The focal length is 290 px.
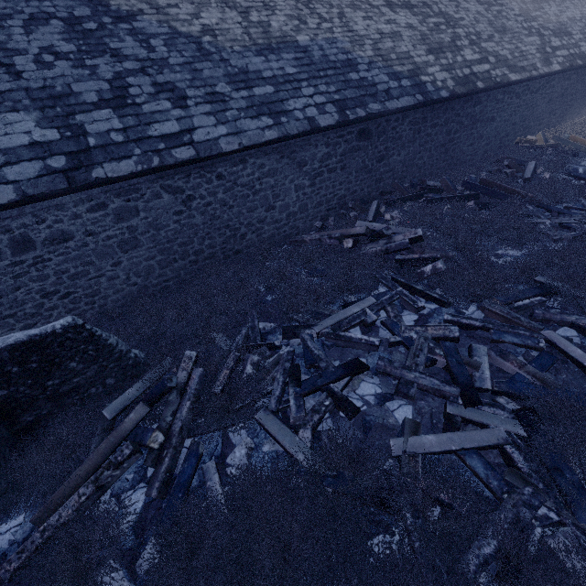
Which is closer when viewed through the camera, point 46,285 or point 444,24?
point 46,285

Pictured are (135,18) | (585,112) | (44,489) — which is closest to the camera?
(44,489)

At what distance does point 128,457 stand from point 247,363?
6.15ft

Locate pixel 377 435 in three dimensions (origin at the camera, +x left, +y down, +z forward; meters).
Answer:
(-1.09, 1.83, 3.77)

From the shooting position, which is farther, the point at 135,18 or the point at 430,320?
the point at 135,18

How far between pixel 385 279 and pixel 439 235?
6.99 ft

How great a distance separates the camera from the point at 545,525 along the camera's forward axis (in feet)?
9.12

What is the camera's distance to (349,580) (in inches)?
105

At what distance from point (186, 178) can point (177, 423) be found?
482 cm

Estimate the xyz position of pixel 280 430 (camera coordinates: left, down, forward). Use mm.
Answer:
(161, 1799, 3824)

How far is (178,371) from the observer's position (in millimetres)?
4535

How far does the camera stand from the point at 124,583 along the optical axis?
2.88 meters

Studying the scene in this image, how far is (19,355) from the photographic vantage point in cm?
370

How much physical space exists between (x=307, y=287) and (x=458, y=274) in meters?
3.04

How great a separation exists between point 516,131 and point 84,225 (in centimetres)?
1676

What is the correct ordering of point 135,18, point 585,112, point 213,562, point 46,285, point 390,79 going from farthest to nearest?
point 585,112, point 390,79, point 135,18, point 46,285, point 213,562

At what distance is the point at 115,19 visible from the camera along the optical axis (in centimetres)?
634

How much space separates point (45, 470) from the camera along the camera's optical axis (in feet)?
11.9

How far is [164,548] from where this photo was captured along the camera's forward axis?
2.92 meters

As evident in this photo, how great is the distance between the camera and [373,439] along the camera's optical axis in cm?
374

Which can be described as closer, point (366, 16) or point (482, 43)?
point (366, 16)

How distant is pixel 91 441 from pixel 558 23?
77.0 ft

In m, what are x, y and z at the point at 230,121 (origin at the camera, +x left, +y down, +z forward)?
(1.39, -3.80, 6.49)
